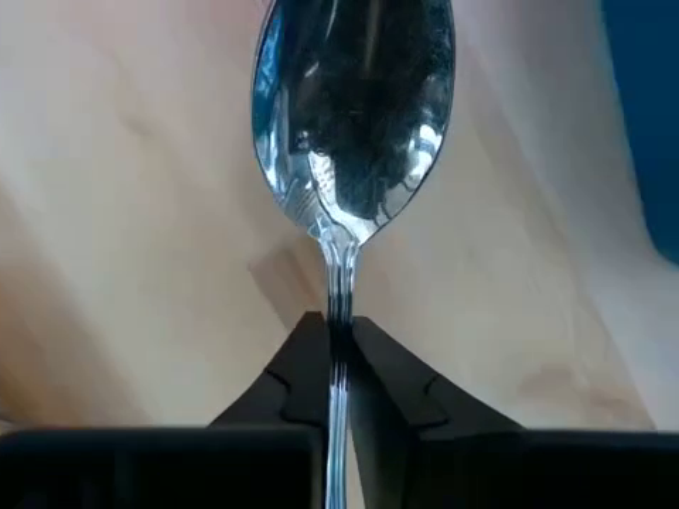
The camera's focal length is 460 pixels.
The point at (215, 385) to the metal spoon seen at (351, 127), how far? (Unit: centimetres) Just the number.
9.4
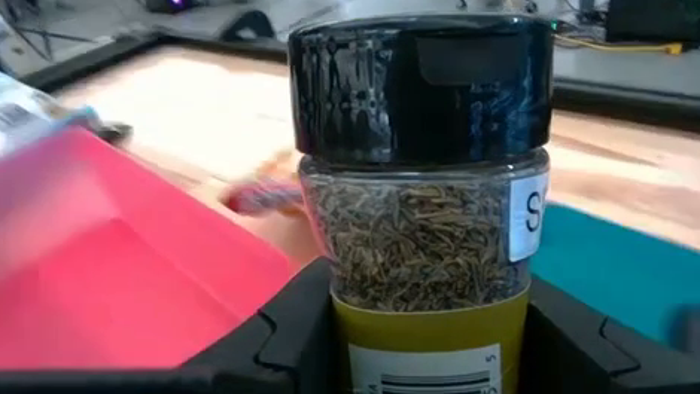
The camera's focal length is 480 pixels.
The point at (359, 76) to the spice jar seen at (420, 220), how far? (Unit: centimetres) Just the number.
2.2
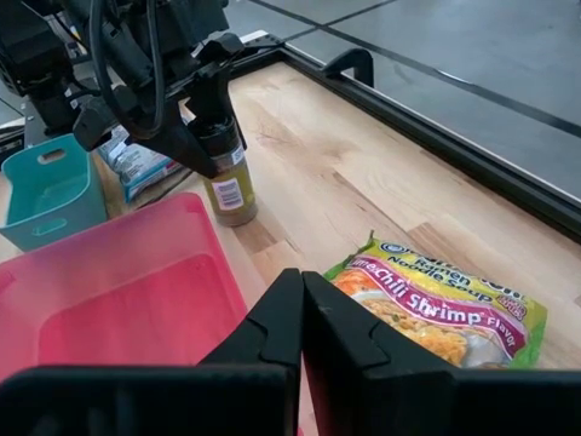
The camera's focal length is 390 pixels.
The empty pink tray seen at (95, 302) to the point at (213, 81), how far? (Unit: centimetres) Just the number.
22.7
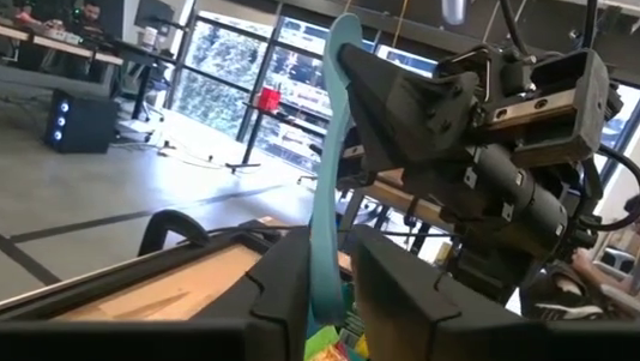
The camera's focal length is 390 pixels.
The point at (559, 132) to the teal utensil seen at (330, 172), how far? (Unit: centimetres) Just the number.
13.6
